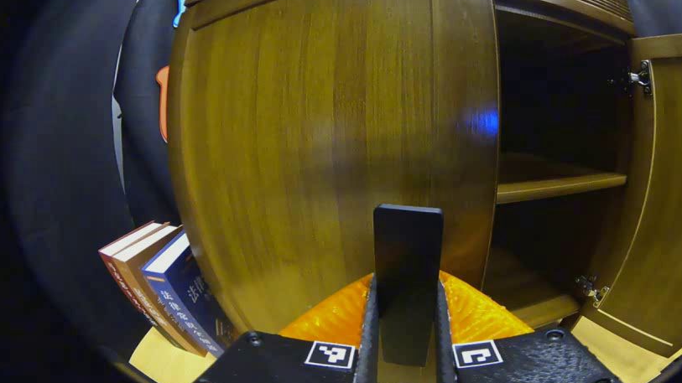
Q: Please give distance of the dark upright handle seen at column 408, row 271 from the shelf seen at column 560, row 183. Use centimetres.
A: 23.3 centimetres
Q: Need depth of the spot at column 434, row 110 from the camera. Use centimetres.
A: 13.0 centimetres
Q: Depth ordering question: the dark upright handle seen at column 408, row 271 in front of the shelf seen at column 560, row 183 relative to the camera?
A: Yes
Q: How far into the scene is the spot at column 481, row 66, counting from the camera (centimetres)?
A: 11.3 centimetres
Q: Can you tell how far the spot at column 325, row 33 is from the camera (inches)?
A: 5.2 inches
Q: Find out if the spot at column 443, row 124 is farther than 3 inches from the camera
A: Yes
